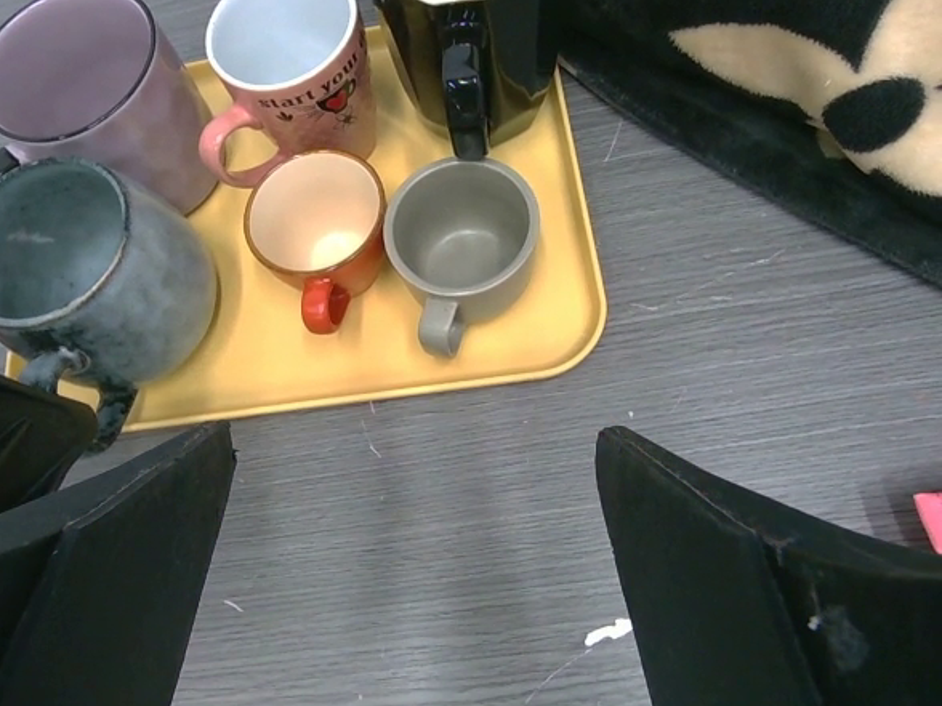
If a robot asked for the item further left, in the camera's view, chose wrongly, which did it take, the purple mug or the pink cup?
the pink cup

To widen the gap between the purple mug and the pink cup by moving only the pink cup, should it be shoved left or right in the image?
right

